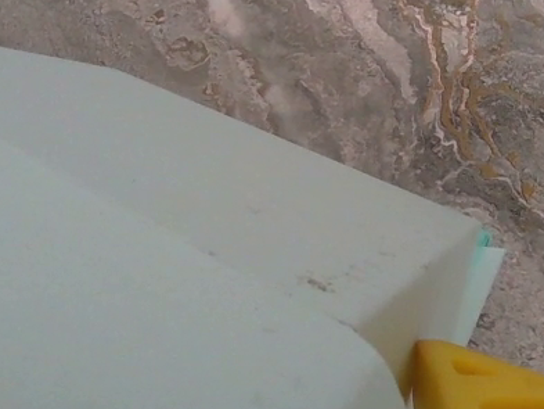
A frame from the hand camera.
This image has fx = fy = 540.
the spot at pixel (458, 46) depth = 20.9 centimeters
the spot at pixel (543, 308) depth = 16.9 centimeters
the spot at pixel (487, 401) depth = 7.0 centimeters
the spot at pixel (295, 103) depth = 22.2 centimeters
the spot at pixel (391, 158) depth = 20.2 centimeters
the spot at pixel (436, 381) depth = 7.6 centimeters
